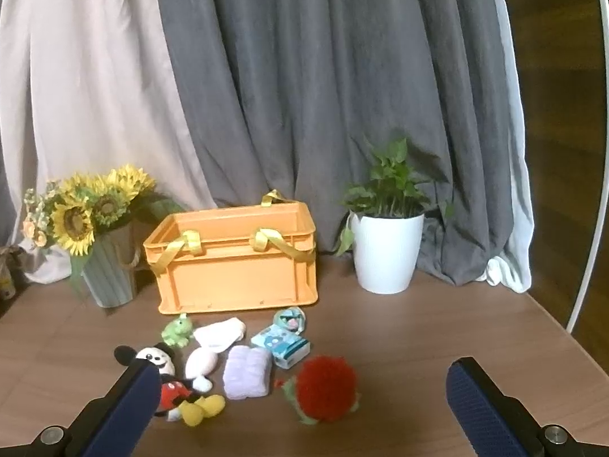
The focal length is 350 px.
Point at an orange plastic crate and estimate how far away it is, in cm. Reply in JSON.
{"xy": [236, 259], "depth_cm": 56.7}
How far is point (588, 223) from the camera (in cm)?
41.4
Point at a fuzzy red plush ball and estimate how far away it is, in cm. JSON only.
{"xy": [326, 388], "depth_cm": 37.1}
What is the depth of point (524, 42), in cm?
47.0
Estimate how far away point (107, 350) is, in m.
0.501
